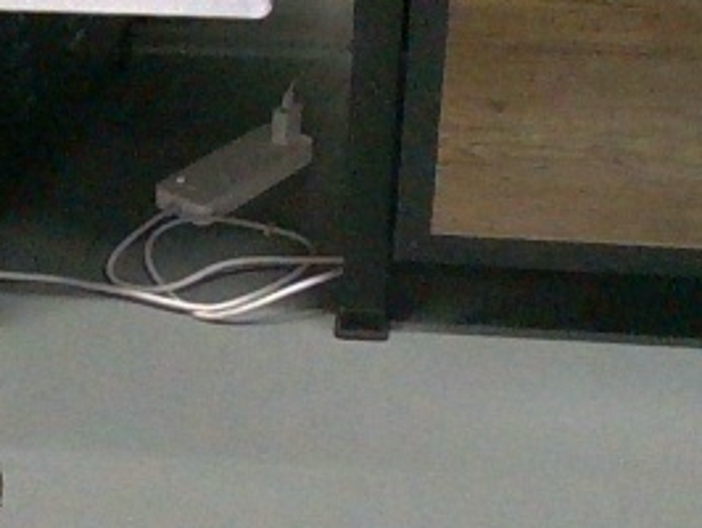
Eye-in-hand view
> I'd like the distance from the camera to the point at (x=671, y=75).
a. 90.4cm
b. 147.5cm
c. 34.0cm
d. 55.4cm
a
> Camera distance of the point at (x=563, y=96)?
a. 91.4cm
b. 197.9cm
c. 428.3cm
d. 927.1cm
a
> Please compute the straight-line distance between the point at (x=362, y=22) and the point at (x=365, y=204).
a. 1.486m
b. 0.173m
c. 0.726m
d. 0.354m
b
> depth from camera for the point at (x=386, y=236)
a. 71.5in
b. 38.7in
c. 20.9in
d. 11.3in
b
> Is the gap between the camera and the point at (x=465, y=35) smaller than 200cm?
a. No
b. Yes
b
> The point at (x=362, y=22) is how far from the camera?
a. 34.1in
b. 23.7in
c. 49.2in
a
